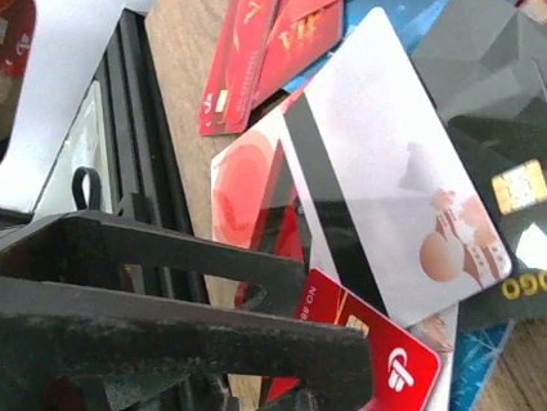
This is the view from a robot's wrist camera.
> How far is the point at (452, 405) from where the picture was taken?
Close to 12.0 cm.
> From the camera's point of view, is the point at (58, 388) or the point at (456, 202) farther away?
Farther: the point at (456, 202)
> Guess how far the point at (479, 351) is from the lens.
11.8 cm.
> the camera and the point at (487, 244) more than 25 cm apart? Yes or no?
no
